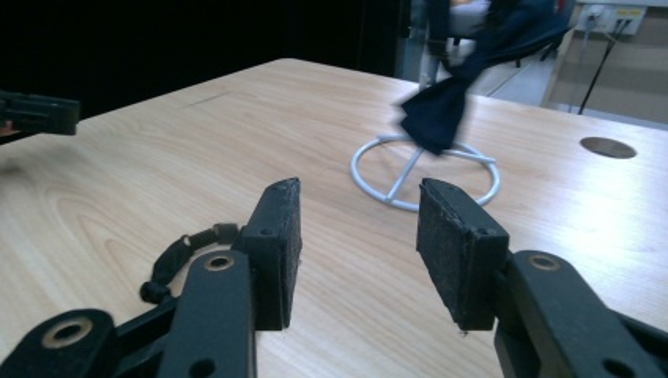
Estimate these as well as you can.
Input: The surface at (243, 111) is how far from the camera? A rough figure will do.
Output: approx. 46 cm
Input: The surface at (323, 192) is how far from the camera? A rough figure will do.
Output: approx. 30 cm
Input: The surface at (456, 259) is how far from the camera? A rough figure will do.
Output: approx. 8 cm
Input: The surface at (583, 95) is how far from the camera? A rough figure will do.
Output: approx. 125 cm
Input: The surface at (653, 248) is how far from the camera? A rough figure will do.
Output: approx. 24 cm
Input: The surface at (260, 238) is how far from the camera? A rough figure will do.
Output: approx. 7 cm
